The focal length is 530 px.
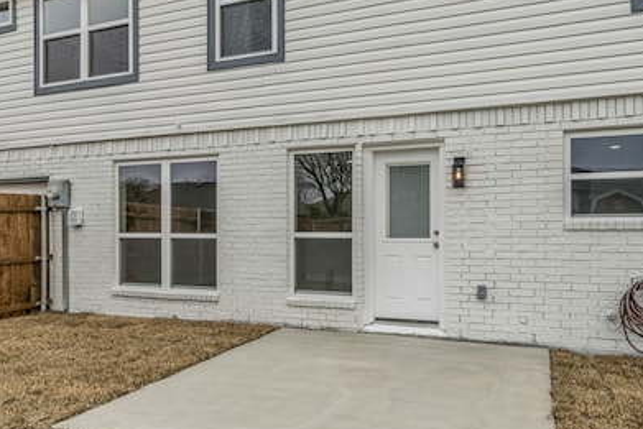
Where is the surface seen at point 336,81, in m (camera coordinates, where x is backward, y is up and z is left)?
(-6.38, 1.59, -0.20)

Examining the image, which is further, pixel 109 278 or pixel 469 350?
pixel 109 278

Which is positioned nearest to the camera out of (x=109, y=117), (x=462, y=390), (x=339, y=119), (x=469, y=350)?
(x=462, y=390)

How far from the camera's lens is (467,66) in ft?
18.7

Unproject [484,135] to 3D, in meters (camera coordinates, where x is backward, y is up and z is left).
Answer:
(-5.64, 0.85, -1.78)

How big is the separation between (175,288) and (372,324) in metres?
2.87

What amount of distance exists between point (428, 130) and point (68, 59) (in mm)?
5664

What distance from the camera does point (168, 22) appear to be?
7.44m

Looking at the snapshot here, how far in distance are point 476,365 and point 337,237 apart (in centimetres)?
238

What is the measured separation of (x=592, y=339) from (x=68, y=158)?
294 inches

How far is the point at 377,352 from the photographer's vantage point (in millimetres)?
5311

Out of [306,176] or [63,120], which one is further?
[63,120]

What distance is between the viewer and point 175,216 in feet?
24.6

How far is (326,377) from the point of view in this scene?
4.54 m

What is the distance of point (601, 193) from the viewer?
517cm

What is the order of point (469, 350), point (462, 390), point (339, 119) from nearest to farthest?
point (462, 390)
point (469, 350)
point (339, 119)

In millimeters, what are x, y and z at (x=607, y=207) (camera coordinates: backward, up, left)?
(-5139, 65, -2902)

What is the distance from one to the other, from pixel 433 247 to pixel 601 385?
2.39 m

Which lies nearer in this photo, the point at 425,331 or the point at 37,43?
the point at 425,331

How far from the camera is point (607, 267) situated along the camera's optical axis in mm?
5062

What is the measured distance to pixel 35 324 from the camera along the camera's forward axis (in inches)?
282

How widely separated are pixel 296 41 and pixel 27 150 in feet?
15.7

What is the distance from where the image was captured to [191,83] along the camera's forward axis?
7274mm
